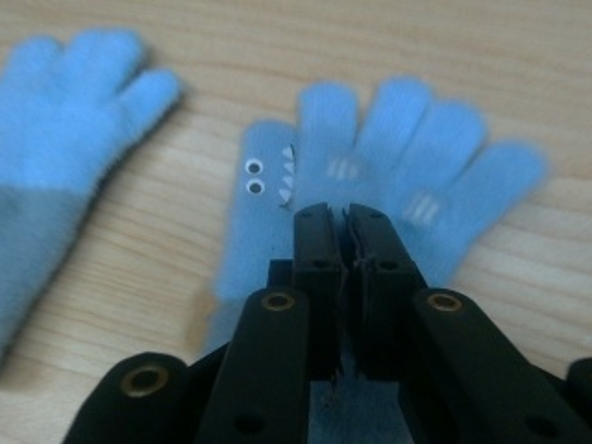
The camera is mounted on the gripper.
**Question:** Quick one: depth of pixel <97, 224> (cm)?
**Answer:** 13.4

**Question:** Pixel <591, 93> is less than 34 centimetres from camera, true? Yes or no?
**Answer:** Yes.

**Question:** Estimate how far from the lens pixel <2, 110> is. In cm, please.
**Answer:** 14.1

